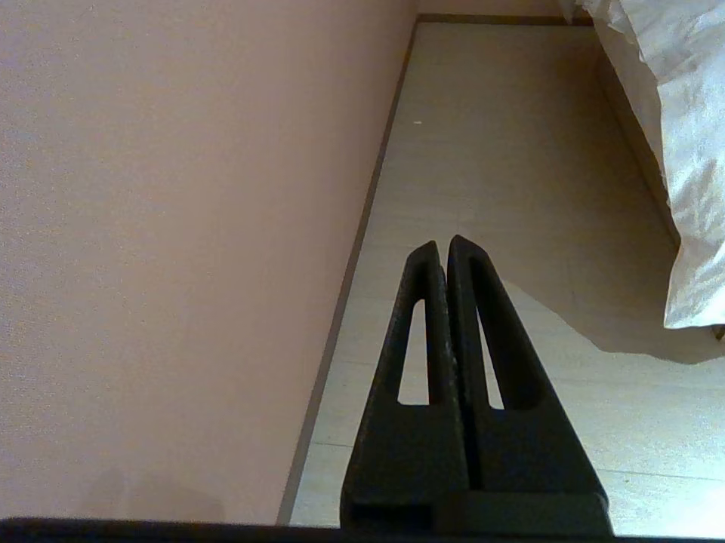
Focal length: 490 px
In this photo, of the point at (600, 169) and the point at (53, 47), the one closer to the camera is the point at (53, 47).
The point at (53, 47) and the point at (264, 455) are 59 centimetres apart.
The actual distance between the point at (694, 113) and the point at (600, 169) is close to 87 centimetres.
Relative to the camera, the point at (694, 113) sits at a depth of 73 centimetres.
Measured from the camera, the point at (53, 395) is 35 centimetres away.
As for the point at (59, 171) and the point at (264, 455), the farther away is the point at (264, 455).
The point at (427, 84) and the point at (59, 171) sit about 192 centimetres from each other.
